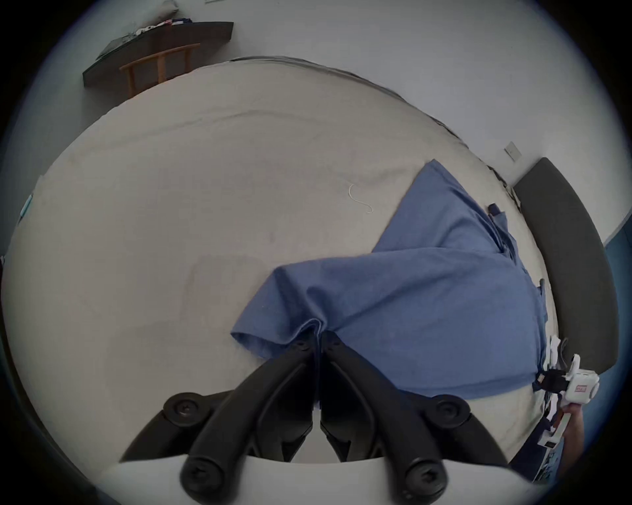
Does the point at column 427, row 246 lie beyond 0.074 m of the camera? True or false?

True.

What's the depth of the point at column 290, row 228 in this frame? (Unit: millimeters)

141 mm.

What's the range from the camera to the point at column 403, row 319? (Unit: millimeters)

Close to 149 mm.

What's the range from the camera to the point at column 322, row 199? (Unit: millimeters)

164 mm.

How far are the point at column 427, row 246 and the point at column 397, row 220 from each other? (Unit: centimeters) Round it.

About 4 cm.

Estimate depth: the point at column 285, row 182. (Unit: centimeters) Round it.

16 cm or so.

